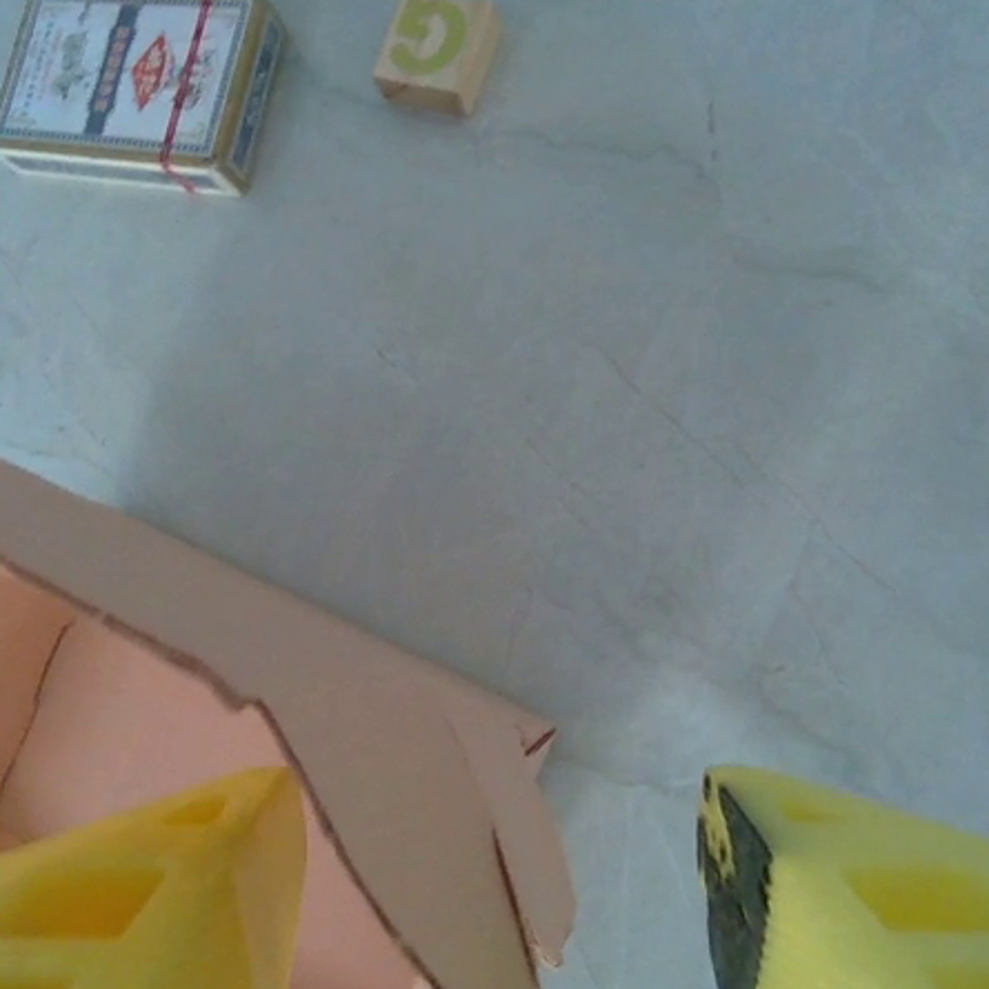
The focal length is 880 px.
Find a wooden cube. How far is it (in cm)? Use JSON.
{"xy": [438, 50], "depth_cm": 25.4}
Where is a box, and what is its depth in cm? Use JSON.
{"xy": [136, 83], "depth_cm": 27.1}
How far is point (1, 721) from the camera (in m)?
0.250
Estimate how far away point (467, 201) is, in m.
0.260
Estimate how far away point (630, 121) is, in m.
0.253
